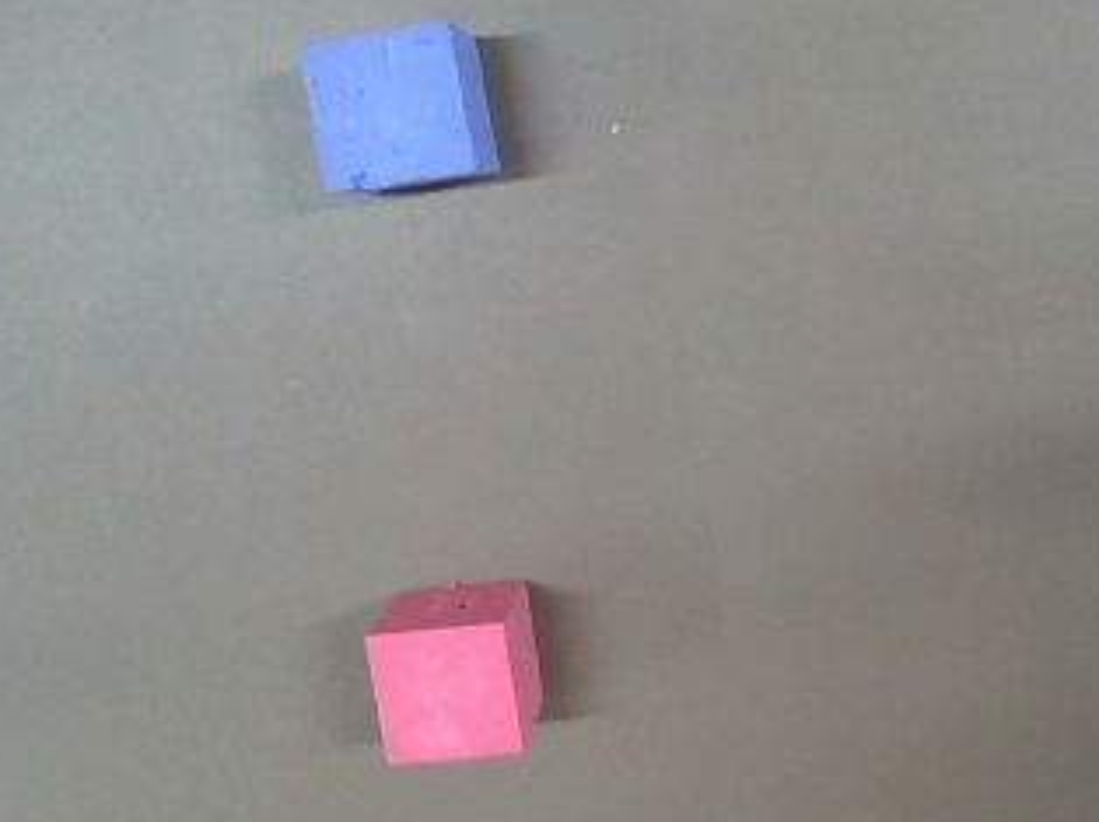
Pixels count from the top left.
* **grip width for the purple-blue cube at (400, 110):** 7.2 cm
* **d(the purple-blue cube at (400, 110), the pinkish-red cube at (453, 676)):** 23.4 cm
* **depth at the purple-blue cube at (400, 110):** 53.0 cm
